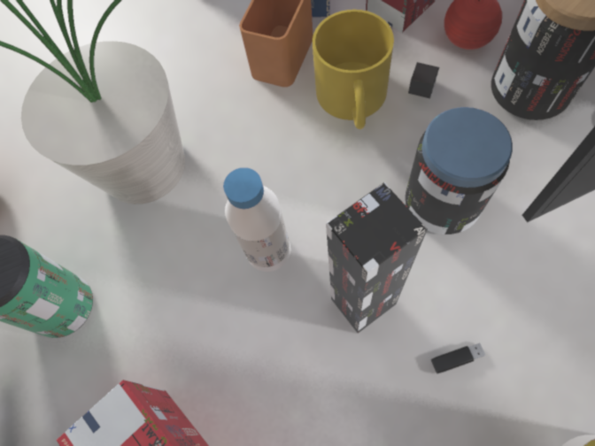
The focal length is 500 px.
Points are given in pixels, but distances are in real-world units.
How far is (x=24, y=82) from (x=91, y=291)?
310 millimetres

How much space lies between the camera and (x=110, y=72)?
1.552 feet

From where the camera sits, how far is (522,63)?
496mm

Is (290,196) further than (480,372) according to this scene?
Yes

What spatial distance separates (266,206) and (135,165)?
14.4cm

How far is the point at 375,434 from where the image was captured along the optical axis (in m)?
0.45

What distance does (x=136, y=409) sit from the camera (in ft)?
1.22

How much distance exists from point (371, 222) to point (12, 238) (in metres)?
0.30

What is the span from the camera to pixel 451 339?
0.47 m

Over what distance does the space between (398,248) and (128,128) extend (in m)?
0.27

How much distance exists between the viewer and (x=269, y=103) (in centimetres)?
59.6

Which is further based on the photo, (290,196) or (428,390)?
(290,196)

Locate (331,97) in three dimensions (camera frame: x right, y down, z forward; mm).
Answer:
(38, -138, 551)

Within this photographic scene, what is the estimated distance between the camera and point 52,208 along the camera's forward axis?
22.21 inches

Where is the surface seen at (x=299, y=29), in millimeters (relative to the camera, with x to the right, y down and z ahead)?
(3, -219, 567)

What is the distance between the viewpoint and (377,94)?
0.55m
